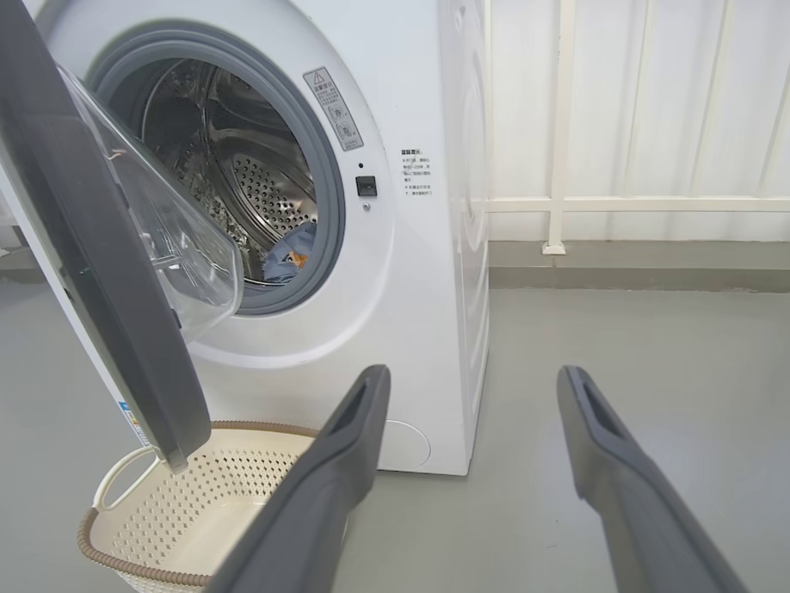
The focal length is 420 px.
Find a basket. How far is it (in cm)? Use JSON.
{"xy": [163, 534], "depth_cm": 55.1}
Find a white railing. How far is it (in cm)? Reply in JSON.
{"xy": [787, 205], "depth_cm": 110.6}
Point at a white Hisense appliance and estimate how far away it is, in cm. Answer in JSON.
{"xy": [293, 108], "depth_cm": 41.8}
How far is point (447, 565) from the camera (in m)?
0.523
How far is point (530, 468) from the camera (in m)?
0.649
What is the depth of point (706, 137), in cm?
106.7
